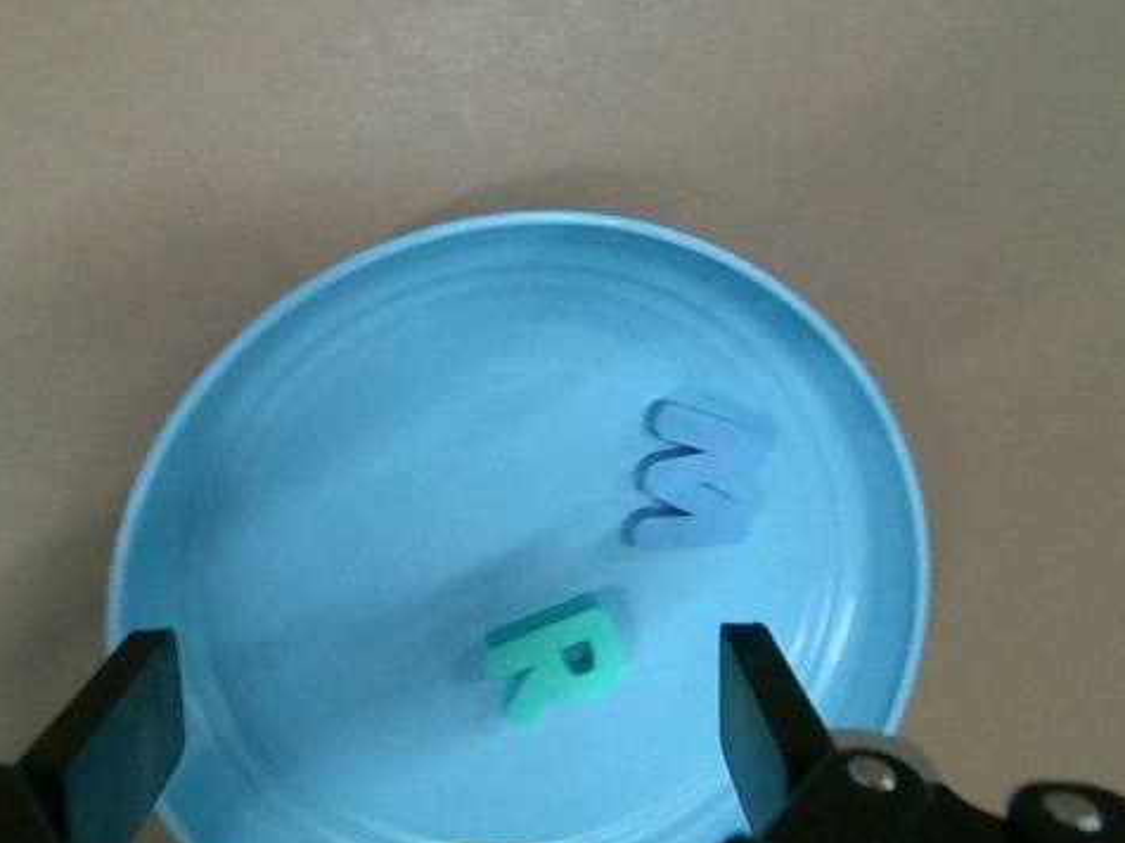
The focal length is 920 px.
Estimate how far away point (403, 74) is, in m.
0.222
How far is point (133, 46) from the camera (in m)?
0.213
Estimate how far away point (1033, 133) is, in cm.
24.4
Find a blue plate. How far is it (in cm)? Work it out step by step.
Pixel: (318, 441)
Endpoints: (117, 541), (927, 541)
Span in pixels = 927 − 117 = 810 px
Actual span ≈ 19.3 cm
Depth = focal length × actual span / span in pixels = 920 × 19.3 / 810 = 21.9 cm
